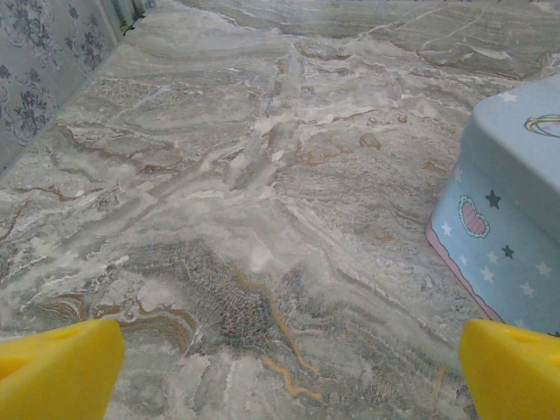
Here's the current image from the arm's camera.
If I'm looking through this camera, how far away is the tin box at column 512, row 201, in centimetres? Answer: 12 centimetres
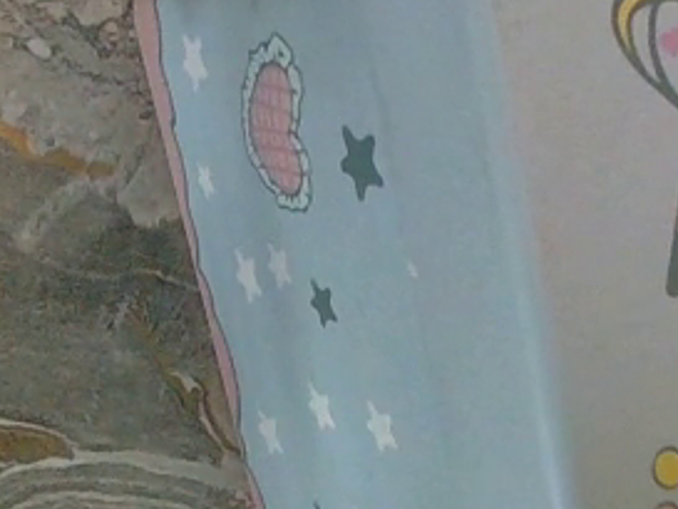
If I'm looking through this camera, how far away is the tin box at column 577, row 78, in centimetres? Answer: 7 centimetres
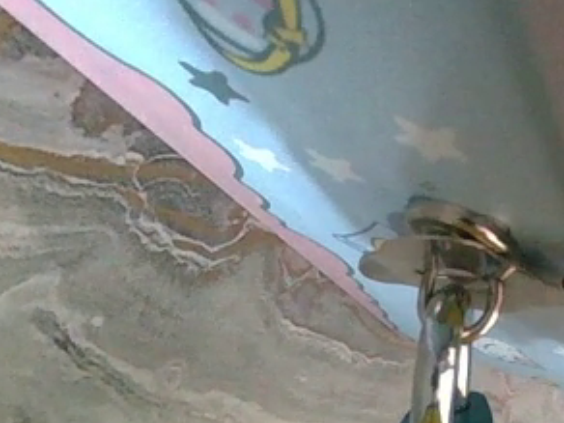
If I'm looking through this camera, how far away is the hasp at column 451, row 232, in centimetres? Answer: 8 centimetres
